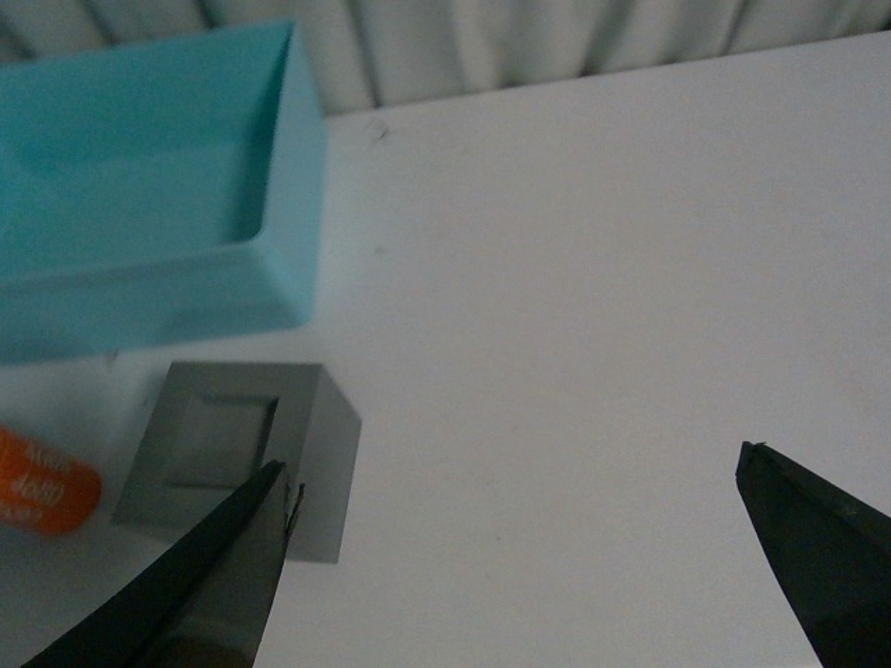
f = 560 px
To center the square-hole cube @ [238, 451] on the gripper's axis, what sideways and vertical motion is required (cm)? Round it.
left by 11, down by 12

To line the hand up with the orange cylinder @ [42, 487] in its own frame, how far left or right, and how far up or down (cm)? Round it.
left by 24, down by 16

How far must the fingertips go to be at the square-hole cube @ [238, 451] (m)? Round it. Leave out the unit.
0.22

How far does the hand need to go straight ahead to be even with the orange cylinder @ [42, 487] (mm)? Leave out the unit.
154

